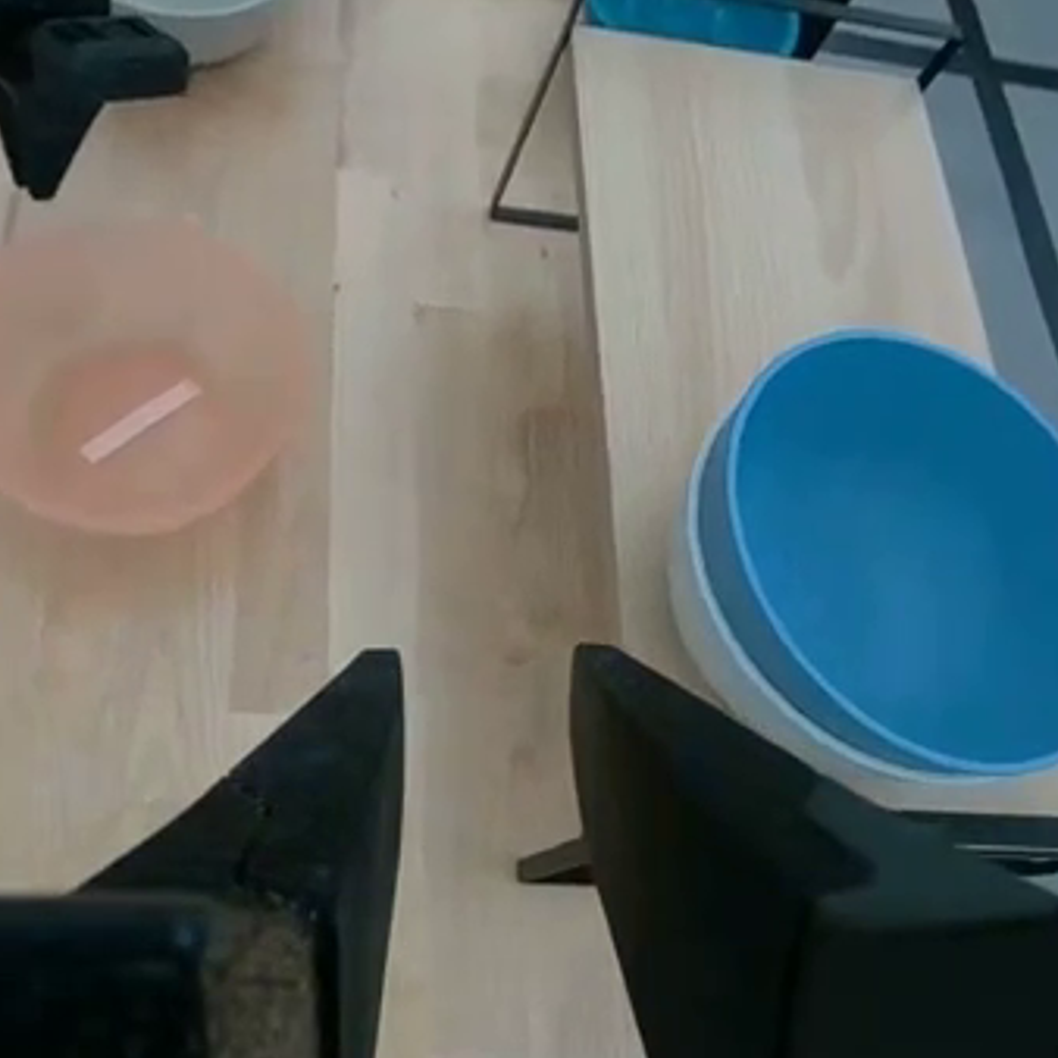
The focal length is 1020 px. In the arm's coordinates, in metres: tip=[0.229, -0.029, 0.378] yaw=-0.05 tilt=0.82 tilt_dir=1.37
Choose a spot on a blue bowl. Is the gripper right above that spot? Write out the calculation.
Blue bowl: at (903, 527)
Going straight down, the gripper lands at: (273, 921)
Offset right in the picture ≈ 0.221 m
Offset up in the picture ≈ 0.129 m
Picture right, in the arm's axes = (cos(yaw), sin(yaw)) = (cos(-0.05), sin(-0.05)) = (0.999, -0.050)
Picture up, in the arm's axes = (-sin(yaw), cos(yaw)) = (0.050, 0.999)
Move = offset right × picture right + offset up × picture up = 0.221 × (0.999, -0.050) + 0.129 × (0.050, 0.999) = (0.227, 0.118) m
Target = tip + move = (0.229, -0.029) + (0.227, 0.118) = (0.456, 0.089) m
Length of the move = √(0.227² + 0.118²) = 0.256 m
Lined up (within 0.02 m)? 0.256 ≥ 0.02, so no
